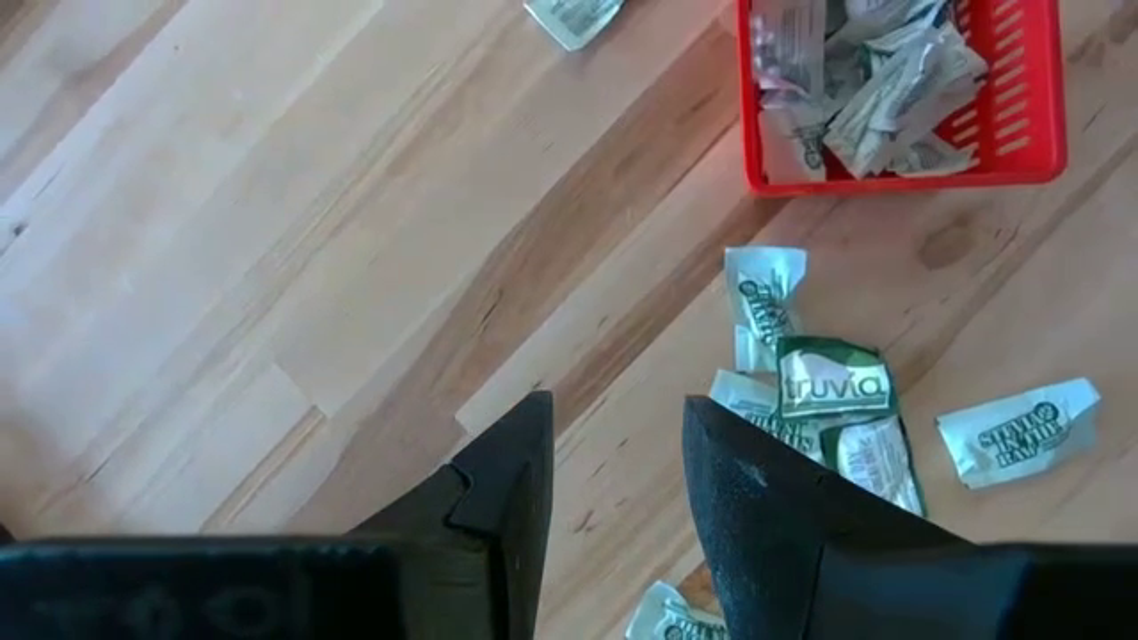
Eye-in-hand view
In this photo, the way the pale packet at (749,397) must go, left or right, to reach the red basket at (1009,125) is right.
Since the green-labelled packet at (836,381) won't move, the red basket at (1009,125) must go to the left in the image to meet it.
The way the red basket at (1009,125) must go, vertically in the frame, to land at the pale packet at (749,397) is down.
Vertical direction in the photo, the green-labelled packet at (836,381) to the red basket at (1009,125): up.
